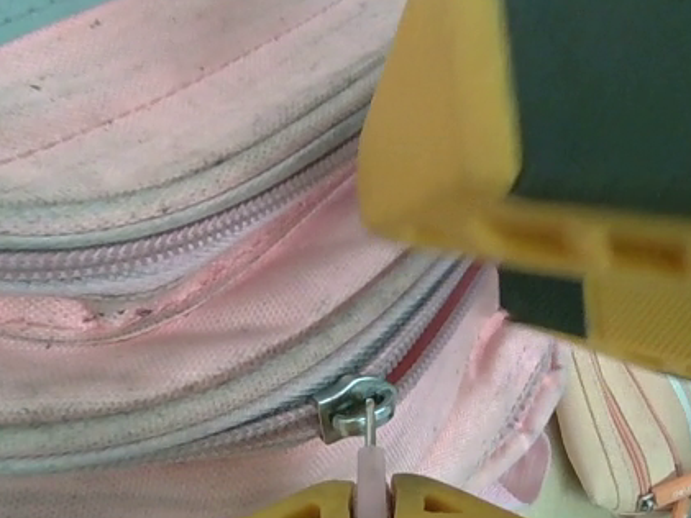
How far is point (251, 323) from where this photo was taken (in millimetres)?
131

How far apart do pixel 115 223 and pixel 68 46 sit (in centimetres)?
3.7

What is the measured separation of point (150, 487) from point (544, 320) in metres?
0.09

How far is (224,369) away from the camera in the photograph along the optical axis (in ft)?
0.42

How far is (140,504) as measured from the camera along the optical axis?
0.14 m

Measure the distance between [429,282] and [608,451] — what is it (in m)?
0.19

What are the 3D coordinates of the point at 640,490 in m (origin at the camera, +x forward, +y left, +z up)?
(0.283, -0.134, -0.105)

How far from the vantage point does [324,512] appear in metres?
0.08

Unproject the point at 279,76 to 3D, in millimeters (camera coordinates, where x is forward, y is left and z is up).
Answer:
(145, 14, 41)

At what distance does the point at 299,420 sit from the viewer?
13.2cm

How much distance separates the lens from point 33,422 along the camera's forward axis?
12.2cm

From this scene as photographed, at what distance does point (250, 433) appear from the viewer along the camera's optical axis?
13.1cm

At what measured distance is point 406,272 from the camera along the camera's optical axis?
141mm

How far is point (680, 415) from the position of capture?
30.8cm

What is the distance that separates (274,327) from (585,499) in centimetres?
22.8

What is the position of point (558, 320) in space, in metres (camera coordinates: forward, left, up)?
(0.111, -0.037, -0.011)
